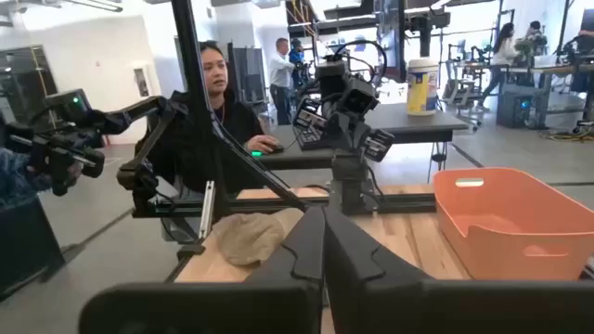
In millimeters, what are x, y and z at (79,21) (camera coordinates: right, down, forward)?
(-3132, -2145, 4344)

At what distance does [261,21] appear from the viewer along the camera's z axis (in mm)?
4728

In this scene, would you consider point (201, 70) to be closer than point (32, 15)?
Yes

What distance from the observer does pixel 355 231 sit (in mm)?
84

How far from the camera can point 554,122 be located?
4.00 m

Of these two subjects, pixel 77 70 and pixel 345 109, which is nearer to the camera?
pixel 345 109

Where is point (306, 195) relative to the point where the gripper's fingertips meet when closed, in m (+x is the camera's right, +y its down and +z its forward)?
(0.024, 0.058, 0.797)

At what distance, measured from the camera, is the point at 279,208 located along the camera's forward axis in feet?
2.69

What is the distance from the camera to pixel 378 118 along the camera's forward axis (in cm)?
116.7

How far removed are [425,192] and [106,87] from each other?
203.51 inches

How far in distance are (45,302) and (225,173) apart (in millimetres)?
1876

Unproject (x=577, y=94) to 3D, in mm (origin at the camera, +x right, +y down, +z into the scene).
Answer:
(3688, -984, 3912)

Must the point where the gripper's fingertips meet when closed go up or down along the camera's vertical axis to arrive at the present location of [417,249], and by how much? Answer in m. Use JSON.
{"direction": "down", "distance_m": 0.144}

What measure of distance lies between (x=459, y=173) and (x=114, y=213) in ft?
10.27

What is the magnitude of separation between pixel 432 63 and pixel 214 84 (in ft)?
2.63

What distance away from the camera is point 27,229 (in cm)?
206.0

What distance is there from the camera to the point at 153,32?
4.59 m

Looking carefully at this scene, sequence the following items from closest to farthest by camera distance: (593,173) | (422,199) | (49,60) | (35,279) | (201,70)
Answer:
(201,70), (422,199), (35,279), (593,173), (49,60)

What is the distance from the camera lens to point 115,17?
440.0 centimetres

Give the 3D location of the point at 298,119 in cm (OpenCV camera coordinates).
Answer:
(0.6, -8.9, 53.4)

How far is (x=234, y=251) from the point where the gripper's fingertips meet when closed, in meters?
0.58

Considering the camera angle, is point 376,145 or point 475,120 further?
point 475,120

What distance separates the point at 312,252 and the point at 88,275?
2.56 meters

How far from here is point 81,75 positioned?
451.7cm

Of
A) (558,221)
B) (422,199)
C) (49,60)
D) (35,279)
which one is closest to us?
(558,221)

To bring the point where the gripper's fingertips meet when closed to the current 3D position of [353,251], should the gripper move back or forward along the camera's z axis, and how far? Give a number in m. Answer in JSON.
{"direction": "back", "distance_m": 0.037}

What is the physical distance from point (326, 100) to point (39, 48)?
5.55 metres
